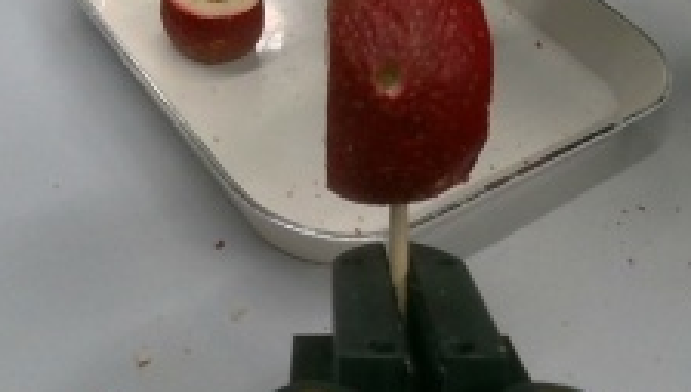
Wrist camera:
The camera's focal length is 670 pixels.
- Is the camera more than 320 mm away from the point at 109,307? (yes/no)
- no
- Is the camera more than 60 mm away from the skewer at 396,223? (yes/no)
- yes
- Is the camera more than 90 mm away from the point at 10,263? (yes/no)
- yes
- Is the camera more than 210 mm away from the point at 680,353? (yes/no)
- no
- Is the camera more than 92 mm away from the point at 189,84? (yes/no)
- yes
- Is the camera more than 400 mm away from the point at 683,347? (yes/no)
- no
